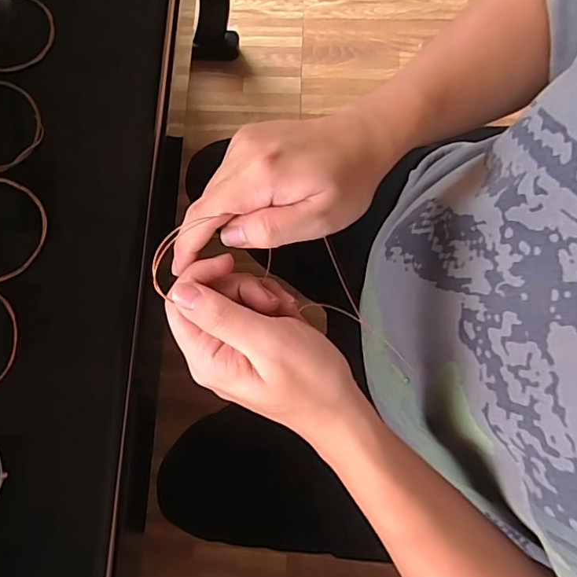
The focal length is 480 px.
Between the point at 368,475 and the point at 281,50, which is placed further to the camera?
the point at 281,50

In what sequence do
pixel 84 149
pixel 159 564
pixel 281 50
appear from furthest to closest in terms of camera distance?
1. pixel 281 50
2. pixel 159 564
3. pixel 84 149

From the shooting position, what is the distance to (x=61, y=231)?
0.558 m

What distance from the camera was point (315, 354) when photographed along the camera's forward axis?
247 millimetres

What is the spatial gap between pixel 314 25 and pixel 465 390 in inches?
44.68

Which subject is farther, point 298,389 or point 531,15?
point 531,15

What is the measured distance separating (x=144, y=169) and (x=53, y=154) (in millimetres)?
115

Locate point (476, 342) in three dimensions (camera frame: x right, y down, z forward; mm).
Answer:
(108, 30, 308)

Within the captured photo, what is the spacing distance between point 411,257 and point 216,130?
0.852 meters

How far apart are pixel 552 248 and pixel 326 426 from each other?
0.141 m

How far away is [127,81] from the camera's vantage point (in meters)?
0.500

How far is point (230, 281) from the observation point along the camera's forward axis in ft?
0.881

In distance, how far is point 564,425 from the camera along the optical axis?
0.769 feet

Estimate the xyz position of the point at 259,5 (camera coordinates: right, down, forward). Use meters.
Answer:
(-0.076, -0.732, 1.166)

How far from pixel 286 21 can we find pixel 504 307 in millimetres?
1132

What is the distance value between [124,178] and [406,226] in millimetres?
356

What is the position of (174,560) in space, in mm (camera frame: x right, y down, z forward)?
(-247, 567, 1034)

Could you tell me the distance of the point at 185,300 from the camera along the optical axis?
242 millimetres

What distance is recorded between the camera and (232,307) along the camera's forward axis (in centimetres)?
24.1

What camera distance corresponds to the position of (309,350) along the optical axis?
0.246 meters

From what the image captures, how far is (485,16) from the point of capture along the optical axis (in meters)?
0.334

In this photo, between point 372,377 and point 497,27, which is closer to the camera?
point 497,27

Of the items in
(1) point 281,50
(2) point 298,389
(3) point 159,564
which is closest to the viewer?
(2) point 298,389
